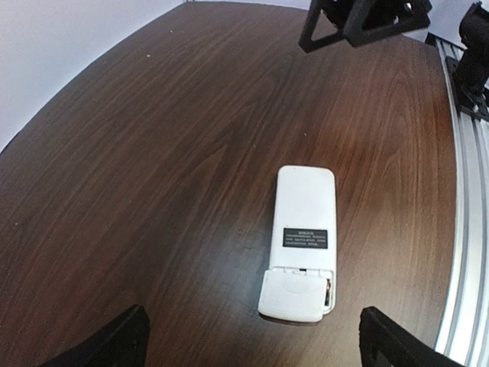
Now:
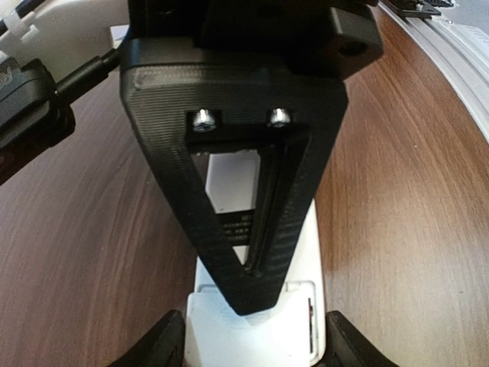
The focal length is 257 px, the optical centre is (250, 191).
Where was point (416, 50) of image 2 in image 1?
[450, 149]
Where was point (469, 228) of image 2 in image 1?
[411, 284]
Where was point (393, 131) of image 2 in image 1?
[399, 208]
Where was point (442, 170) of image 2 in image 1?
[413, 245]
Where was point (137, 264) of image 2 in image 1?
[220, 227]
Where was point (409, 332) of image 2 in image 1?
[354, 320]
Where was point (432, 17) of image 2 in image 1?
[481, 120]
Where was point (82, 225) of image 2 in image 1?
[177, 183]
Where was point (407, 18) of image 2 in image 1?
[461, 113]
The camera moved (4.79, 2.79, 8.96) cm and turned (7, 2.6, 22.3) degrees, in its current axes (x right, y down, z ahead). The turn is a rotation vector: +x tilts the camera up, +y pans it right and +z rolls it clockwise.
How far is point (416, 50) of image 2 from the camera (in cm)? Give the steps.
In image 1: (450, 149)
Lens distortion: too large to triangulate
Estimated depth ≈ 19.5 cm
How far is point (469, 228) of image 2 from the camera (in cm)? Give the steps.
In image 1: (411, 284)
Lens distortion: too large to triangulate
Estimated depth ≈ 9.8 cm
